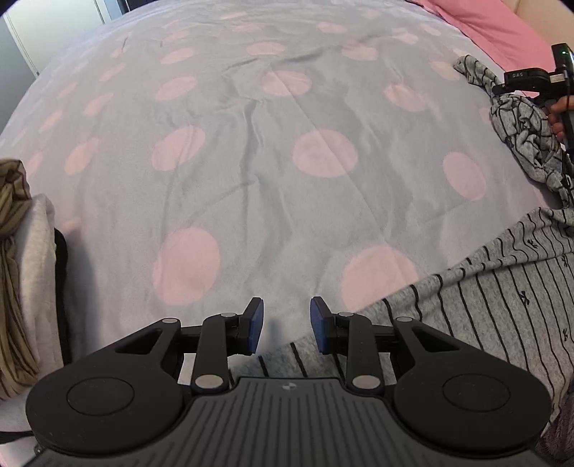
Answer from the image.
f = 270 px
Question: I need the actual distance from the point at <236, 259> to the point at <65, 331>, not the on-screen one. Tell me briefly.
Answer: The distance is about 20.2 cm.

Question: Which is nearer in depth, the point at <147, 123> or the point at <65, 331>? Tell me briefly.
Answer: The point at <65, 331> sits closer.

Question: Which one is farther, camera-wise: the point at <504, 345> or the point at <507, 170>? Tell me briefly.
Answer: I'd go with the point at <507, 170>.

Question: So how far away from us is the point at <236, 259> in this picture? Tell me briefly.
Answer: It's 22.8 cm away.

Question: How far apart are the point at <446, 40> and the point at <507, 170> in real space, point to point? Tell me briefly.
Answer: About 45.9 cm.

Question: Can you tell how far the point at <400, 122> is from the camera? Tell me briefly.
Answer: The point at <400, 122> sits about 29.9 cm away.

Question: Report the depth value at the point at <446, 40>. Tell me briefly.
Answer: 45.0 cm or so.

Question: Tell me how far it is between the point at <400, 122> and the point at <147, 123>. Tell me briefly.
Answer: About 34.0 cm.

